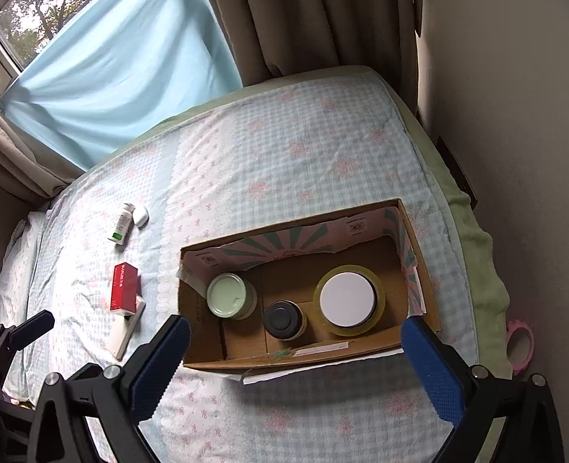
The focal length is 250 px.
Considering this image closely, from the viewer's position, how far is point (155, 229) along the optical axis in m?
0.529

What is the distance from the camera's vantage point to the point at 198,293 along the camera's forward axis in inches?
14.00

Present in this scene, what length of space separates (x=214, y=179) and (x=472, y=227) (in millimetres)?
527

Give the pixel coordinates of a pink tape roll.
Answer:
(519, 345)

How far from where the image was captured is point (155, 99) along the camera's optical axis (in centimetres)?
86.5

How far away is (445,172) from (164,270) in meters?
0.603

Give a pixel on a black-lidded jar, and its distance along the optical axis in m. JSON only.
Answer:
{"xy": [282, 319], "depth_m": 0.316}

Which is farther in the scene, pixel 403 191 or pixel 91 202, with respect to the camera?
pixel 91 202

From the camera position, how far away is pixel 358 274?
12.27 inches

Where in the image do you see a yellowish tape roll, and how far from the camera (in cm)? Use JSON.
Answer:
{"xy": [347, 292], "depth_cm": 29.8}

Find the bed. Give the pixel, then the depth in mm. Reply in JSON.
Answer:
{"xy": [294, 152], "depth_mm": 495}

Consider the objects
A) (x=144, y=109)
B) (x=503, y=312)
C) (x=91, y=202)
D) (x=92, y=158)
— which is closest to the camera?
(x=503, y=312)

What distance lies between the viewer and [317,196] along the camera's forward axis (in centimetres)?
43.7

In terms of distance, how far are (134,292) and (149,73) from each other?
0.856m

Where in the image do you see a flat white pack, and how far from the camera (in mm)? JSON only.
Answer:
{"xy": [125, 335], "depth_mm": 417}

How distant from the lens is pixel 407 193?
38.9 cm

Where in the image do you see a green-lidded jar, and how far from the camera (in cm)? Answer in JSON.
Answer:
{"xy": [229, 290], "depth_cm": 36.1}

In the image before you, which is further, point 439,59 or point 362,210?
point 439,59

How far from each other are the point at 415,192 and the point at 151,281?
1.786 feet

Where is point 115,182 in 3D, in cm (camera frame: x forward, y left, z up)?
(68.0, 56.2, 17.1)

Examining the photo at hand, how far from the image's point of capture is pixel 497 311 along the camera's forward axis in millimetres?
270

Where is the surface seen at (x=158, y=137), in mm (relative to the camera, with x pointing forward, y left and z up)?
(686, 406, 307)

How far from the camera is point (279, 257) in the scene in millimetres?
390
